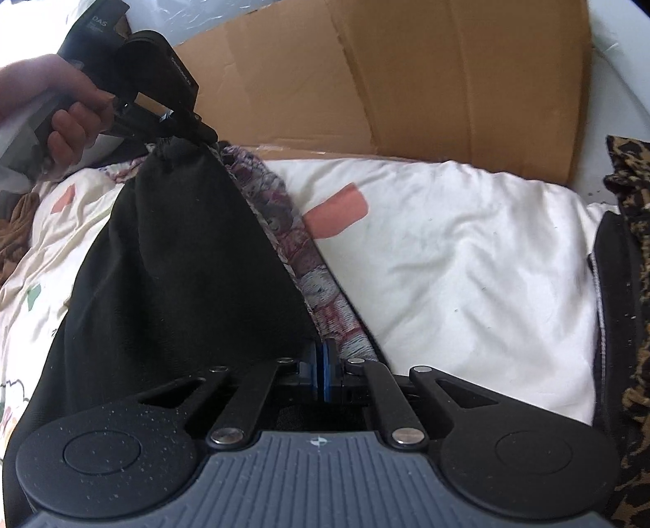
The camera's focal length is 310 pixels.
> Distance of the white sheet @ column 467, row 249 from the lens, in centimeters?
Looking through the camera, the white sheet @ column 467, row 249 is about 20.2 centimeters away.
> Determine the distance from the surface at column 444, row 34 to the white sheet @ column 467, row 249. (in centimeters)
The 3D distance between the surface at column 444, row 34 and the white sheet @ column 467, row 249 comes to 18.4 centimeters.
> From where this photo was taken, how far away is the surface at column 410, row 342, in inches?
The distance between the lens and the surface at column 410, row 342 is 6.8 inches.
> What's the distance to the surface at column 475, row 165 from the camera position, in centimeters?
From the viewpoint of this photo, the surface at column 475, row 165 is 28.7 centimeters away.
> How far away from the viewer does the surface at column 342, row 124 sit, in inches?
The camera sees the surface at column 342, row 124 at a depth of 13.7 inches.
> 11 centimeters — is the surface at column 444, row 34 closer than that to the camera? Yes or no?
no
